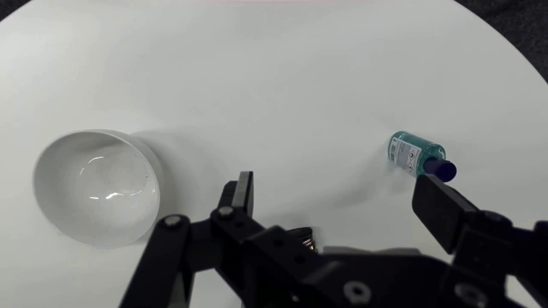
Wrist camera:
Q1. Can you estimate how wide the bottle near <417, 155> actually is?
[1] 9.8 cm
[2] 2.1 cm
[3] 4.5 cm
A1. [3] 4.5 cm

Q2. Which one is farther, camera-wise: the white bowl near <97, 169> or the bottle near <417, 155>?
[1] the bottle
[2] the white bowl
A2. [2] the white bowl

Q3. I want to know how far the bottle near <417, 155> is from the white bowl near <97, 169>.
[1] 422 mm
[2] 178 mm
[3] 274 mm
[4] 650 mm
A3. [1] 422 mm

